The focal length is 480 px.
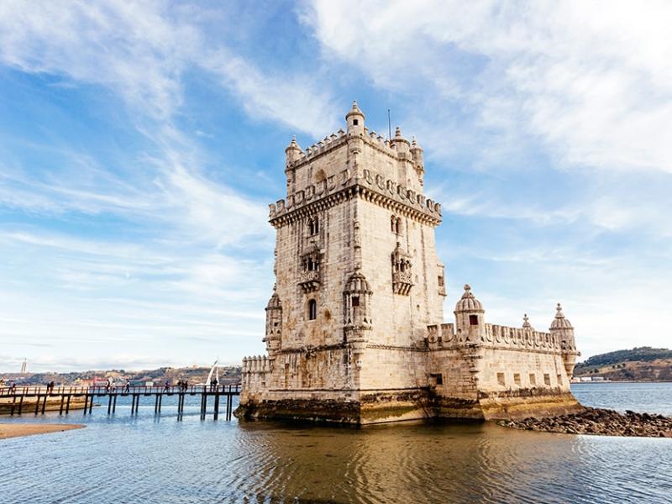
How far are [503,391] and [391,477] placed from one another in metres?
20.2

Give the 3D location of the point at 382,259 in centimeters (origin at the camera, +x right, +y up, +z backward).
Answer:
(336, -51, -3464)

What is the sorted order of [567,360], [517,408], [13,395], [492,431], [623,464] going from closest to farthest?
[623,464] < [492,431] < [517,408] < [567,360] < [13,395]

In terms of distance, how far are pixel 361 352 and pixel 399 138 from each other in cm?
1892

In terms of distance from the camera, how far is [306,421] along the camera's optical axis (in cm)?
3270

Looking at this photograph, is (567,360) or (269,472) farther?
(567,360)

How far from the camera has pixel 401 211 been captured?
37060 millimetres

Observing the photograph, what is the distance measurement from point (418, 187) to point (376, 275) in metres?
10.5

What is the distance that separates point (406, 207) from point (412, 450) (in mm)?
19898

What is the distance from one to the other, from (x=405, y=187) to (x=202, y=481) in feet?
89.1

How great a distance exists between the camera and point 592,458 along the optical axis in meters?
20.2

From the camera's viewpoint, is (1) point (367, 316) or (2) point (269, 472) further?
(1) point (367, 316)

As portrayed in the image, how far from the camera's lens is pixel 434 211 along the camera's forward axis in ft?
131

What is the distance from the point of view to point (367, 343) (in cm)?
3142

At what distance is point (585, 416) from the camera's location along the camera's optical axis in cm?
3651

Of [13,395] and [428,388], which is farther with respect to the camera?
[13,395]

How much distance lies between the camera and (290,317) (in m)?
36.6

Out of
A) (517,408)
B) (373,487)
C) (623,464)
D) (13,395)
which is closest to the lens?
(373,487)

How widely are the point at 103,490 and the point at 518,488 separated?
44.3 feet

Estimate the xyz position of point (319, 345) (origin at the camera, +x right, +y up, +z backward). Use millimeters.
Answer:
(-1116, -6498, -33703)

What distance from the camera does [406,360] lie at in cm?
3406

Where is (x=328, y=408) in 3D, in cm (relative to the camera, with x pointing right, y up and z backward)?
(-50, -1021, -3162)

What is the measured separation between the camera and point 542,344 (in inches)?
1572
